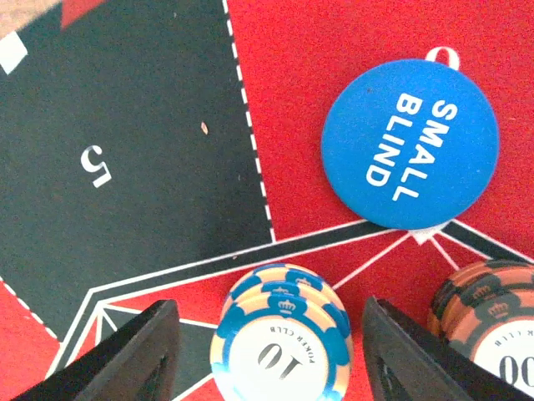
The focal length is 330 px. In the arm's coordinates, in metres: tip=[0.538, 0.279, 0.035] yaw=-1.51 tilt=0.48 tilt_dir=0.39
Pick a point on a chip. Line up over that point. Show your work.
Chip: pixel (279, 348)
Spot straight below the gripper: (270, 318)
Gap right in the image ≈ 0.003 m
Gap up in the image ≈ -0.007 m
Image right, in the arm's axes = (cos(yaw), sin(yaw)) = (cos(-1.51), sin(-1.51)) = (0.061, -0.998)
Image up, in the arm's axes = (-sin(yaw), cos(yaw)) = (0.998, 0.061)
Move = gap right × image right + gap up × image up = 0.003 × (0.061, -0.998) + (-0.007) × (0.998, 0.061) = (-0.007, -0.003) m
Goal = tip + move = (0.538, 0.279) + (-0.007, -0.003) = (0.531, 0.276) m
Length of the move = √((-0.007)² + (-0.003)²) = 0.008 m
Lined up before moving (within 0.02 m)? 0.008 < 0.02, so yes
